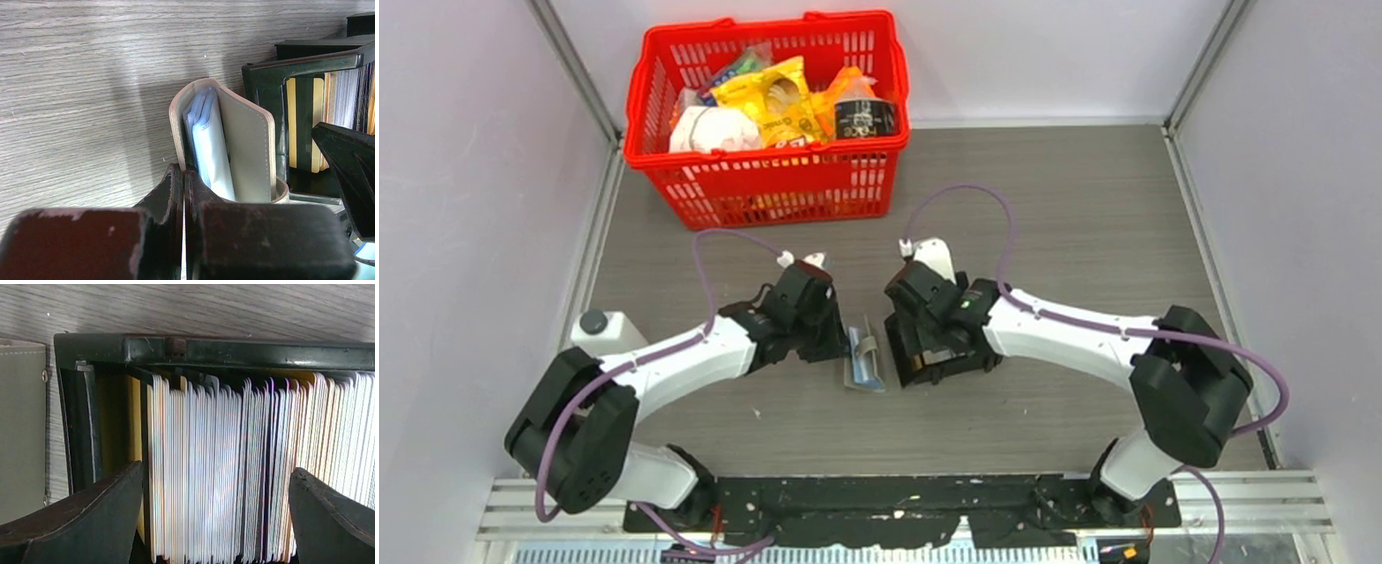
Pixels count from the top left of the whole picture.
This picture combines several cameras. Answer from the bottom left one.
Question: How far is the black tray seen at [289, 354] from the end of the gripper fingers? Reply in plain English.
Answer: It measures 6.1 cm.

